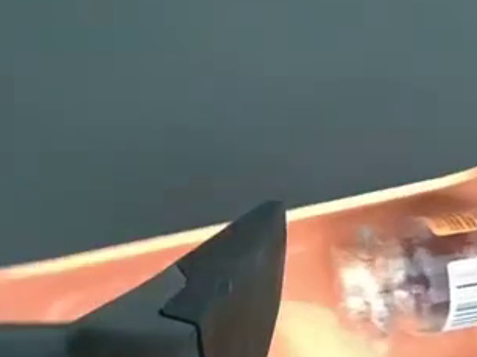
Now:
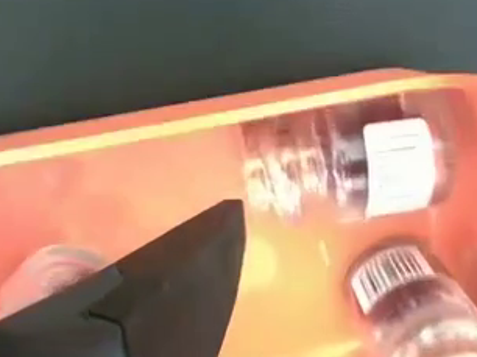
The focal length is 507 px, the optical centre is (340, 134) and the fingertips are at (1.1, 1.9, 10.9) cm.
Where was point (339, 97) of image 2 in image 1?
[405, 191]
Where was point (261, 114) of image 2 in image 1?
[345, 206]
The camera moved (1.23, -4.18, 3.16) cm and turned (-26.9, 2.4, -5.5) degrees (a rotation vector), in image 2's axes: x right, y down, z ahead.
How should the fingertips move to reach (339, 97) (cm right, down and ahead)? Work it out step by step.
In image 1: (405, 191)
Lens distortion: small
Without the rotation = (405, 191) rotated by (26.9, -2.4, 5.5) degrees = (392, -49)
Disparity in y = -49 - 97 = -146 px
Pixels from centre = -49 - 134 = -183 px
Depth = (focal length * move down - pixels from centre * move ahead) / disparity = (507 * (-4.18) - (-183) * 3.16) / (-146) = (-2119.26 - (-578.28)) / (-146) = -1540.98 / (-146) = 10.6 cm
Right of the camera = (x - centre x) * depth / focal length = (339 - 340) * 10.6 / 507 = 0.0 cm
Down from the camera = (y - centre y) * depth / focal length = (97 - 134) * 10.6 / 507 = -0.8 cm
Offset = (right, down, depth) - fingertips = (0.0, -0.8, 10.6) - (1.1, 1.9, 10.9) = (-1.1, -2.7, -0.3) cm
Between the fingers? no
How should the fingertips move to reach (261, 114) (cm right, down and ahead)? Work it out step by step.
In image 1: (345, 206)
Lens distortion: small
Without the rotation = (345, 206) rotated by (26.9, -2.4, 5.5) degrees = (328, -39)
Disparity in y = -39 - 114 = -153 px
Pixels from centre = -39 - 134 = -173 px
Depth = (focal length * move down - pixels from centre * move ahead) / disparity = (507 * (-4.18) - (-173) * 3.16) / (-153) = (-2119.26 - (-546.68)) / (-153) = -1572.58 / (-153) = 10.3 cm
Right of the camera = (x - centre x) * depth / focal length = (261 - 340) * 10.3 / 507 = -1.6 cm
Down from the camera = (y - centre y) * depth / focal length = (114 - 134) * 10.3 / 507 = -0.4 cm
Offset = (right, down, depth) - fingertips = (-1.6, -0.4, 10.3) - (1.1, 1.9, 10.9) = (-2.7, -2.3, -0.6) cm
Between the fingers? no
